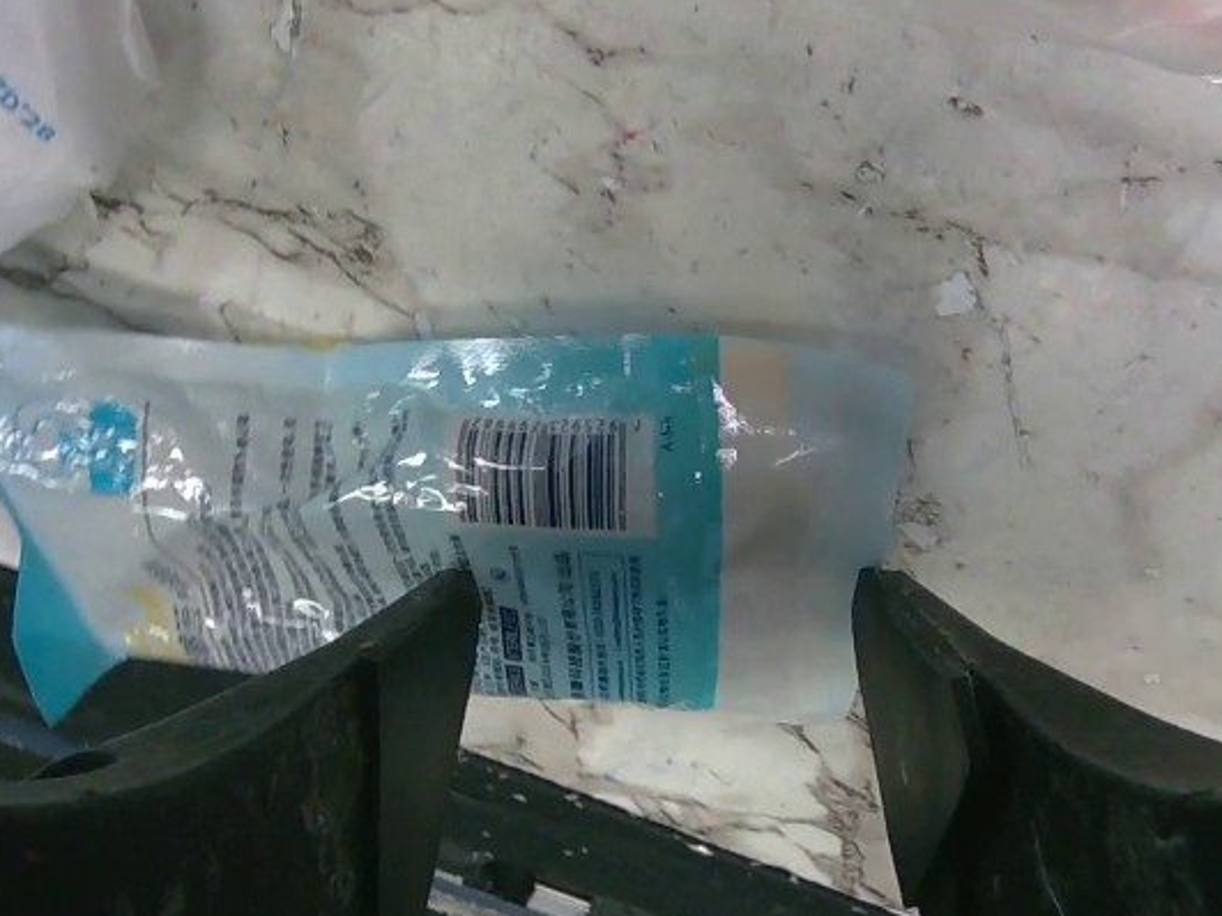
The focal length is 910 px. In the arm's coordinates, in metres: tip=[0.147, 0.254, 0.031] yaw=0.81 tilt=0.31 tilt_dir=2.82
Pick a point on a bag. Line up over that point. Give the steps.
Bag: at (60, 63)
Going straight down, the gripper lands at: (664, 587)
Gap right in the image: about -0.072 m
Gap up in the image: about 0.079 m
Image right, in the arm's axes = (cos(yaw), sin(yaw)) = (cos(0.81), sin(0.81)) = (0.689, 0.724)
Image up, in the arm's axes = (-sin(yaw), cos(yaw)) = (-0.724, 0.689)
Move = gap right * image right + gap up * image up = -0.072 * (0.689, 0.724) + 0.079 * (-0.724, 0.689) = (-0.107, 0.002) m
New position = tip + move = (0.147, 0.254) + (-0.107, 0.002) = (0.040, 0.256) m
Length of the move = sqrt((-0.107)^2 + 0.002^2) = 0.107 m
Lined up to begin with (within 0.02 m)? 0.107 >= 0.02, so no
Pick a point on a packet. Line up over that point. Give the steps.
Packet: at (663, 507)
Going straight down, the gripper lands at: (664, 587)
Gap right in the image: about 0.000 m
Gap up in the image: about 0.018 m
Image right, in the arm's axes = (cos(yaw), sin(yaw)) = (cos(0.81), sin(0.81)) = (0.689, 0.724)
Image up, in the arm's axes = (-sin(yaw), cos(yaw)) = (-0.724, 0.689)
Move = gap right * image right + gap up * image up = 0.000 * (0.689, 0.724) + 0.018 * (-0.724, 0.689) = (-0.013, 0.012) m
New position = tip + move = (0.147, 0.254) + (-0.013, 0.012) = (0.134, 0.266) m
Length of the move = sqrt((-0.013)^2 + 0.012^2) = 0.018 m
Lined up to begin with (within 0.02 m)? 0.018 < 0.02, so yes
